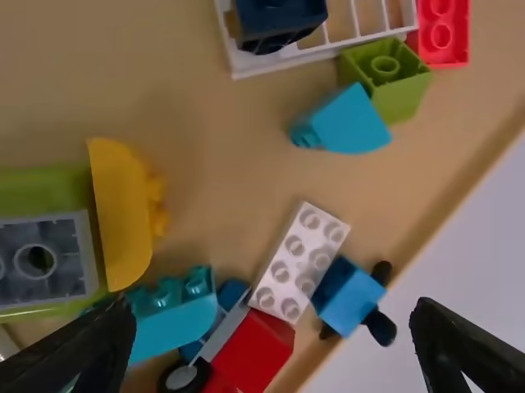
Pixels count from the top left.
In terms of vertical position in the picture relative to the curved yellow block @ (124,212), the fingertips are further down.
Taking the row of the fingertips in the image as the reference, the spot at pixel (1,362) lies below it.
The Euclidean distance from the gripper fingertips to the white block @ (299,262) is 3 inches.
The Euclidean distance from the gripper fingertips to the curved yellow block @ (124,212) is 3 inches.
